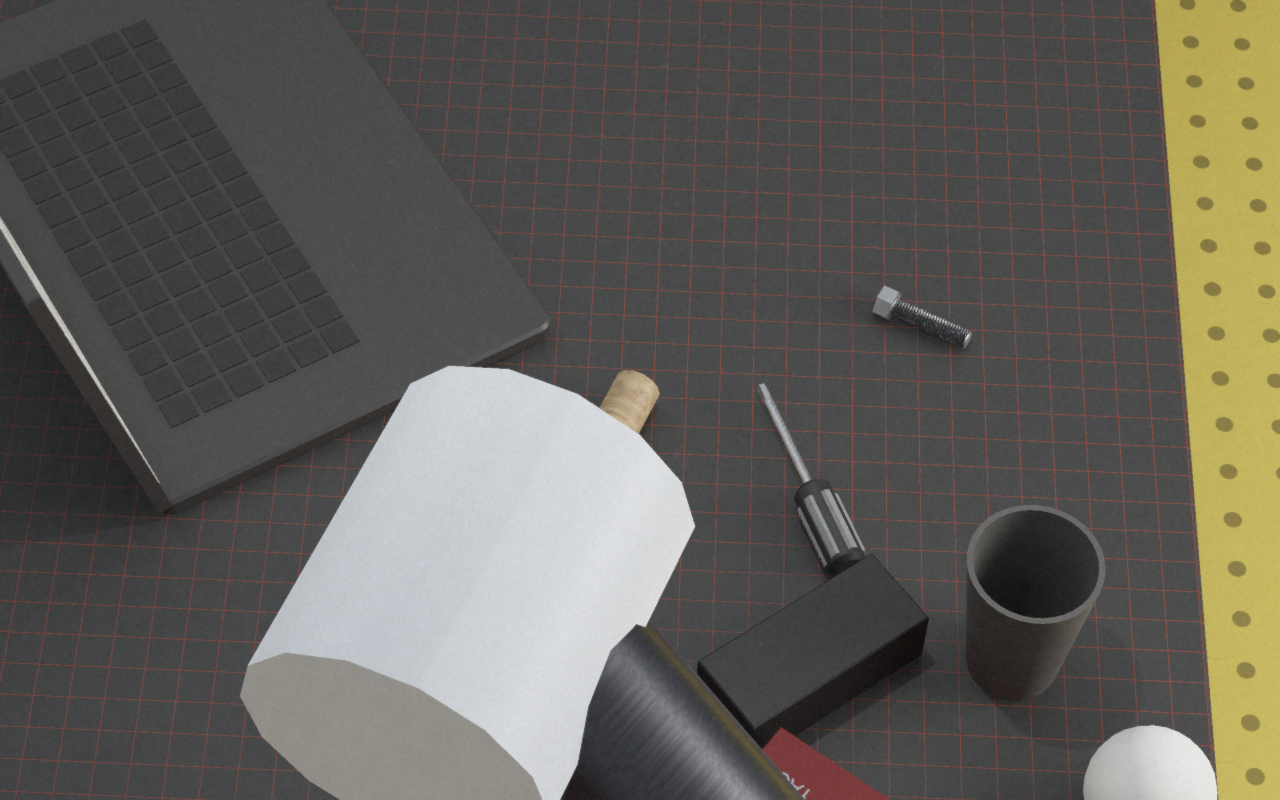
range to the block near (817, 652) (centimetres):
145
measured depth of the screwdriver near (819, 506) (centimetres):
152
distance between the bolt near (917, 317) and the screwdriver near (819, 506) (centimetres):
14
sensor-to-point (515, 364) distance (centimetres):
159
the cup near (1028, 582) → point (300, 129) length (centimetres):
49
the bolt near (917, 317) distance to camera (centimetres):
160
